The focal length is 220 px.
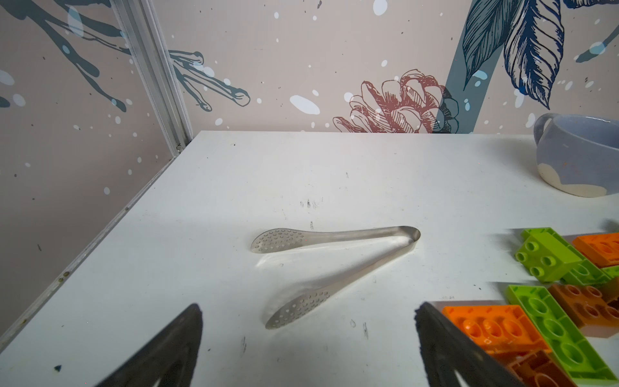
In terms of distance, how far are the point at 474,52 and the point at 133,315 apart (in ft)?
1.986

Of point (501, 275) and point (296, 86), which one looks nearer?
point (501, 275)

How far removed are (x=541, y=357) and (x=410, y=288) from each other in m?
0.094

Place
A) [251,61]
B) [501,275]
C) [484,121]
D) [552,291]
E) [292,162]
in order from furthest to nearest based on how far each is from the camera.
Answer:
[484,121] → [251,61] → [292,162] → [501,275] → [552,291]

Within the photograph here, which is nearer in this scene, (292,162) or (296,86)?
(292,162)

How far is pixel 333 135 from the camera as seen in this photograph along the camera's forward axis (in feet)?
1.475

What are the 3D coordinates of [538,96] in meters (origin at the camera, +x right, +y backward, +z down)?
(0.464, -0.439, -0.173)

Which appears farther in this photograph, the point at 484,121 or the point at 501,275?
the point at 484,121

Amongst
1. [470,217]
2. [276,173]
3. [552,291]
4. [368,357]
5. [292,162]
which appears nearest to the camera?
[368,357]

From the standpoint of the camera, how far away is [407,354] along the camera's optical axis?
0.167 m

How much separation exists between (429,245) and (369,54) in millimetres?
335

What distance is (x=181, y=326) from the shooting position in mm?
80

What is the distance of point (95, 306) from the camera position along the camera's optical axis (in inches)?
7.54

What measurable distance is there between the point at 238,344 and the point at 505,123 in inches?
24.04

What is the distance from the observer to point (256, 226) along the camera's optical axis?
0.263m

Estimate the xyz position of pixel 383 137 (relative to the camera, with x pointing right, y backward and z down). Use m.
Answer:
(0.153, -0.447, -0.098)

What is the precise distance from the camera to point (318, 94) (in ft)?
1.446

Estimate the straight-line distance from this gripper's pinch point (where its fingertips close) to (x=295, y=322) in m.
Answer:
0.104

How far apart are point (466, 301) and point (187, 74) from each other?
1.751ft

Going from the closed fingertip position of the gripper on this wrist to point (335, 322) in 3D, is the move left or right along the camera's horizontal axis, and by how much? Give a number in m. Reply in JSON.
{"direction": "right", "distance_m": 0.023}

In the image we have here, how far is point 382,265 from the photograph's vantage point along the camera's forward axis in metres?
0.224

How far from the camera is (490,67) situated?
1.361 ft

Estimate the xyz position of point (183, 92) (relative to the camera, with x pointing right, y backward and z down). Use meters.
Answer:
(-0.253, -0.439, -0.180)

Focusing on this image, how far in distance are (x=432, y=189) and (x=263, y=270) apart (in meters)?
0.260

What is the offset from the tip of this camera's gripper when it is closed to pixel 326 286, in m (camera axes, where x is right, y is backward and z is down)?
(0.017, -0.107, 0.034)

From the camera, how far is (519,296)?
0.197m

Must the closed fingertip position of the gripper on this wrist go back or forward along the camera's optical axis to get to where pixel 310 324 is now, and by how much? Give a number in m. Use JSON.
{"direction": "forward", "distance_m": 0.088}
